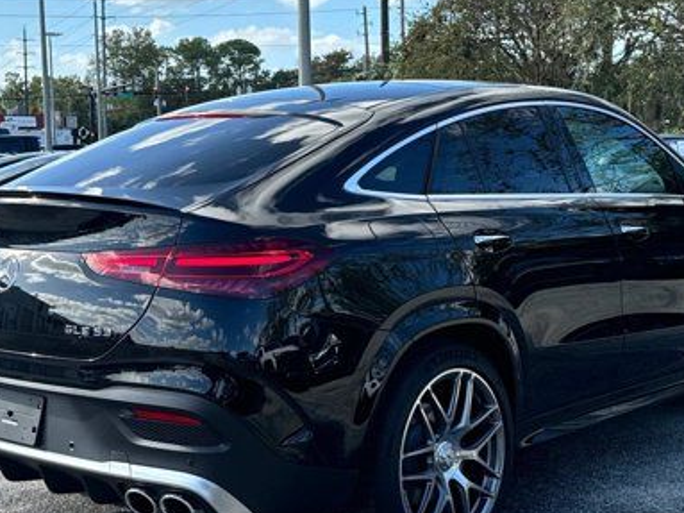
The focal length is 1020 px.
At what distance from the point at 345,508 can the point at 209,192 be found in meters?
1.10

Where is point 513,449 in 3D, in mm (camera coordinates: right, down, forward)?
(635, 713, 3799)

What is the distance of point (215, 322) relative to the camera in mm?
3032

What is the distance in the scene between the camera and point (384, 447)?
10.8 feet

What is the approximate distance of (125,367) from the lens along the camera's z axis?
3114 mm

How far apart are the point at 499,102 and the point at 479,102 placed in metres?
0.12

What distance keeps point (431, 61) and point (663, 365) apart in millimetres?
28295

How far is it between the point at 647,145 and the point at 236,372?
8.64ft

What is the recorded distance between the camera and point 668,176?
15.7 feet

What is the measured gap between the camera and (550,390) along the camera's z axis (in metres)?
4.00

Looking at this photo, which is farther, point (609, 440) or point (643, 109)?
point (643, 109)

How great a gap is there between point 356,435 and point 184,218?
863mm

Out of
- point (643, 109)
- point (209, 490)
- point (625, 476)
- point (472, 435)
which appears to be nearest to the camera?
point (209, 490)

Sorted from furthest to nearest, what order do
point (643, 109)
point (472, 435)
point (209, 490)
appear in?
1. point (643, 109)
2. point (472, 435)
3. point (209, 490)

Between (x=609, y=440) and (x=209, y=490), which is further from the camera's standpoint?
(x=609, y=440)

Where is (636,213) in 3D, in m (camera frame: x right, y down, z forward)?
(1.29, -0.19, 4.43)

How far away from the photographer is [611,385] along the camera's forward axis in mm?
4316

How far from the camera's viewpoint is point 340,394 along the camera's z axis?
3.18 meters

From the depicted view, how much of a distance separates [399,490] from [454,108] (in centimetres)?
146

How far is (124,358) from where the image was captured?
311 cm

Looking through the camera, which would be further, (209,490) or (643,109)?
(643,109)

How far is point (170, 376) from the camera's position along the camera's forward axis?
3062mm

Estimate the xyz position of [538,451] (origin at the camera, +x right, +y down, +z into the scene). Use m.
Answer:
(0.94, 0.93, 4.93)
